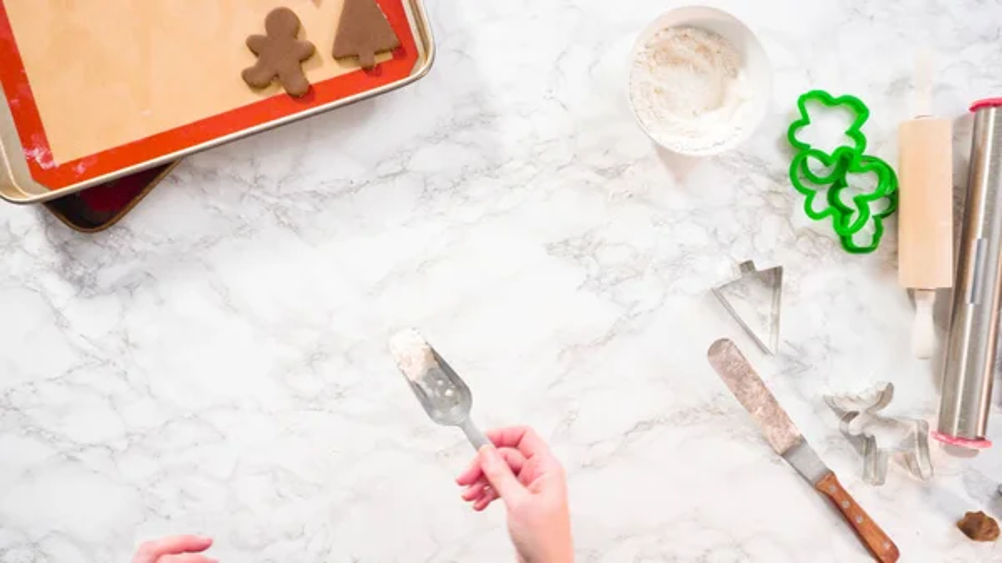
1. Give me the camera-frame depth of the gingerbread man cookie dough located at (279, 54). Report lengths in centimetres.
151.7
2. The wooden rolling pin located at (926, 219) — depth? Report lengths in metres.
1.591
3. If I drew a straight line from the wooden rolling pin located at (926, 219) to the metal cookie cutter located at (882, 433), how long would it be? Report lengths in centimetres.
26.2
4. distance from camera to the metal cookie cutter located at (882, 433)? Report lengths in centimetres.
166.7
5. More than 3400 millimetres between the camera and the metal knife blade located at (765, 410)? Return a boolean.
False
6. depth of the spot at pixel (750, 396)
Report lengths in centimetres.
161.4
